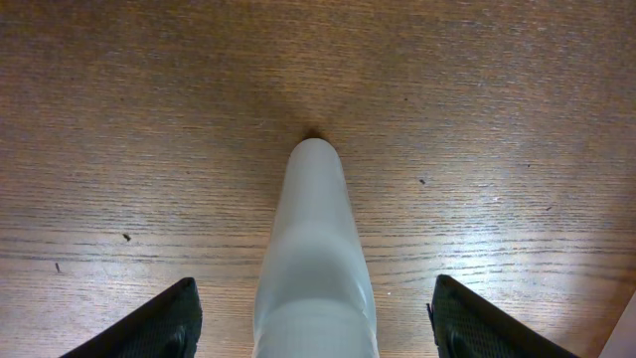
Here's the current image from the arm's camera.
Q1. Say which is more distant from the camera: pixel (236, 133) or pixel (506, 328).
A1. pixel (236, 133)

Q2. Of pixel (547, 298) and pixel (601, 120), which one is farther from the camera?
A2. pixel (547, 298)

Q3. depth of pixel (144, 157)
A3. approximately 16.6 centimetres

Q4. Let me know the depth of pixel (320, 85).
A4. approximately 15.3 centimetres

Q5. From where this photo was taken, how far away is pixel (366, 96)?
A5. approximately 15.6 centimetres

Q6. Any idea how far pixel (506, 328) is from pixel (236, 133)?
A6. approximately 13.6 centimetres

